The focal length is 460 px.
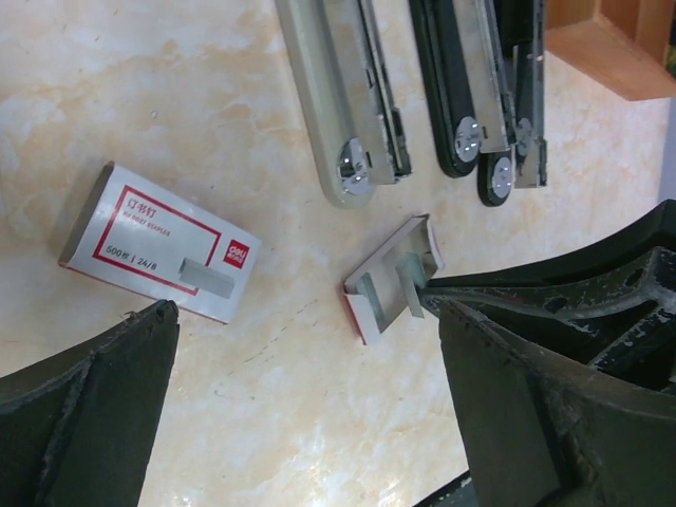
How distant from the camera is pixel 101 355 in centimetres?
9.3

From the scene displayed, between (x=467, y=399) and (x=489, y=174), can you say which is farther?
(x=489, y=174)

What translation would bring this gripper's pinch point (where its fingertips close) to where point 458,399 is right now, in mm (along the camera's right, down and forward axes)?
(44, 22, -17)

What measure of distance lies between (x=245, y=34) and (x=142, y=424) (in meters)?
0.156

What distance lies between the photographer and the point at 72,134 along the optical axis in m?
0.148

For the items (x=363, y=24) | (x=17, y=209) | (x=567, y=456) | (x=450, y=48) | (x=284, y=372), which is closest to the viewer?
(x=567, y=456)

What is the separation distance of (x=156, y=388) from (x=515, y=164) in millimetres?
283

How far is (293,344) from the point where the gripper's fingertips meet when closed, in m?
0.084

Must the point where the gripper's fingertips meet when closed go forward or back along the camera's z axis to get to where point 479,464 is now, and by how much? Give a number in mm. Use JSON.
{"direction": "back", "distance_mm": 32}

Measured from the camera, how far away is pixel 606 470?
2.74 inches

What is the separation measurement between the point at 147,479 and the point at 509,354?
0.158m

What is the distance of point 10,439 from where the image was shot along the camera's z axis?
6.2 cm

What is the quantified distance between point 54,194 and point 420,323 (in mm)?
225

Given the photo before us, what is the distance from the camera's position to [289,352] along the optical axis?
22.7 centimetres

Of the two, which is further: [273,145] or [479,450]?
[273,145]

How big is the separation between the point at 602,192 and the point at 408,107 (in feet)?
1.114

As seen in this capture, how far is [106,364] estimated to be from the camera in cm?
9.2

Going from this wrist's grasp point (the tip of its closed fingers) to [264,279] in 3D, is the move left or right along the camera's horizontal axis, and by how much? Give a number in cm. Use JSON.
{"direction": "left", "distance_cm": 2.4}

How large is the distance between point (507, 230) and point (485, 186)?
0.197ft

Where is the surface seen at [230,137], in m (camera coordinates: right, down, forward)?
(-0.045, -0.049, 0.190)

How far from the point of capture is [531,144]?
1.024 ft

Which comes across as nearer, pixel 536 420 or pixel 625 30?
pixel 536 420

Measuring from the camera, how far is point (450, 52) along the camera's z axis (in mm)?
267

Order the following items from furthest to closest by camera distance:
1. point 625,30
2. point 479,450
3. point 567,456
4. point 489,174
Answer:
point 625,30, point 489,174, point 479,450, point 567,456

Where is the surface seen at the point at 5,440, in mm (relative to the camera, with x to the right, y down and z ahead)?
(-47, 26, 61)

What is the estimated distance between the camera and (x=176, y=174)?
6.90 inches

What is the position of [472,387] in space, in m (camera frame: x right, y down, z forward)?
(0.035, 0.035, 0.122)
